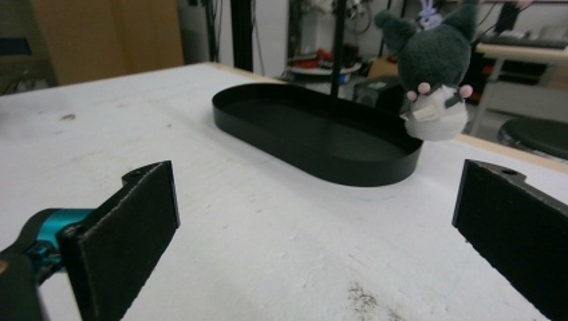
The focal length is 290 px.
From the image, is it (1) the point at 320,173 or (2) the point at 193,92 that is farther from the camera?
(2) the point at 193,92

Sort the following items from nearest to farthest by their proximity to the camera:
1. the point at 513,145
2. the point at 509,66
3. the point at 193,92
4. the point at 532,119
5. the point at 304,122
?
the point at 304,122 < the point at 193,92 < the point at 513,145 < the point at 532,119 < the point at 509,66

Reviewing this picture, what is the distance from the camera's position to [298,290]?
185 millimetres

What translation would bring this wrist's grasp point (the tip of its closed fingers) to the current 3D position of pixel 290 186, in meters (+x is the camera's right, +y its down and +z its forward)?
(-0.003, 0.019, 0.173)

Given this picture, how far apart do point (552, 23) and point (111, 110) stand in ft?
6.169

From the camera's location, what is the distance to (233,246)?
0.708 feet

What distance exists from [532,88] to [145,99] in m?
1.771

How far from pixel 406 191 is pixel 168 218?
24.8 centimetres

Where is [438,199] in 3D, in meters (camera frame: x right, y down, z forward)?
(0.145, 0.037, 0.272)

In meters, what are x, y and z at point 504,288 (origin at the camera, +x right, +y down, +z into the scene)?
(0.145, 0.084, 0.189)

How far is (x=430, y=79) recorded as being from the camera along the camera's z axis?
0.297 metres

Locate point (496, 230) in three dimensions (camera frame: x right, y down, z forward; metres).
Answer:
(0.055, 0.018, 0.075)

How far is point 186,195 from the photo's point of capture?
0.879ft

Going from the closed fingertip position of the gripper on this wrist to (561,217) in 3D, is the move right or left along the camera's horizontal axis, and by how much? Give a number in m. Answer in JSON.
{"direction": "right", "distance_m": 0.047}

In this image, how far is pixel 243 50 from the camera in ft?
4.240

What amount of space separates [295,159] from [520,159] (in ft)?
0.898

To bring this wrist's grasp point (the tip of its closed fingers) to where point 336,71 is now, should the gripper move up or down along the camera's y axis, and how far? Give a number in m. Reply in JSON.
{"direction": "up", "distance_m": 0.129}

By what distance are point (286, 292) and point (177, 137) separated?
0.259m

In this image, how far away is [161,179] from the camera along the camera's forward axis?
0.084m

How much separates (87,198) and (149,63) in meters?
1.768

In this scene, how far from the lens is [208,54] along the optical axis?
6.828 ft

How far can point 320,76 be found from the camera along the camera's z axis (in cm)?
300.7

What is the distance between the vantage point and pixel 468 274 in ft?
0.651

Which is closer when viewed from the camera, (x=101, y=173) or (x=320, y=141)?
(x=101, y=173)

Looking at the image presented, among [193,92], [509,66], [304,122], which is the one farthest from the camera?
[509,66]

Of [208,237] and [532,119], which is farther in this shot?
[532,119]

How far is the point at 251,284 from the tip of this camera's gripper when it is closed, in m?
0.110
